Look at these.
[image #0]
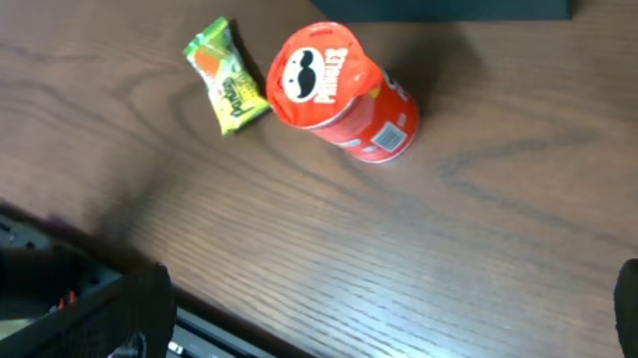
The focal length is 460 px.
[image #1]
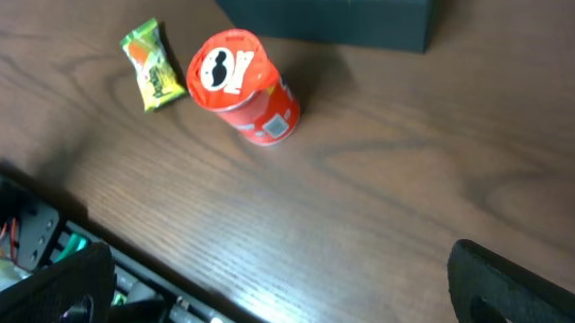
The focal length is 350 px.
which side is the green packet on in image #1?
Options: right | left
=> left
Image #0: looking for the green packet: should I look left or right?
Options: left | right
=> left
